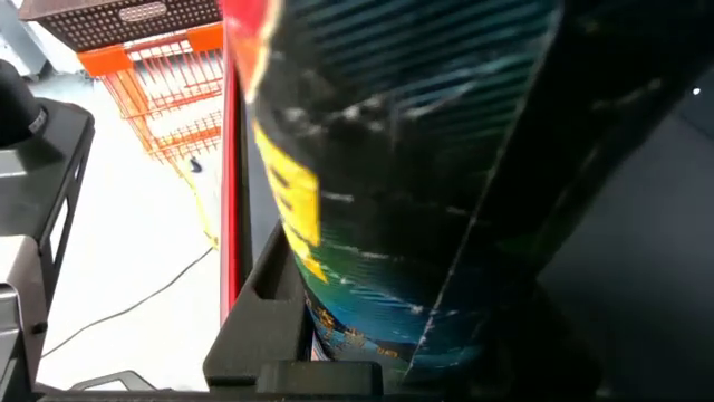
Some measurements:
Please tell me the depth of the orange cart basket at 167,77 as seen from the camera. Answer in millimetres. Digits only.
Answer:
711
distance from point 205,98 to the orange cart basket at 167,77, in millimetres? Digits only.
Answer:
84
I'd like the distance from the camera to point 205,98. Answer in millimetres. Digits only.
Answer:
776
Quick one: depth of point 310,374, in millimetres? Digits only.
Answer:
66
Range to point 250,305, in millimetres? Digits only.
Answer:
83
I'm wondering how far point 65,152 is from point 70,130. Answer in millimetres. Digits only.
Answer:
35
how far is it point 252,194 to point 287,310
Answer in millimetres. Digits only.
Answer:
164
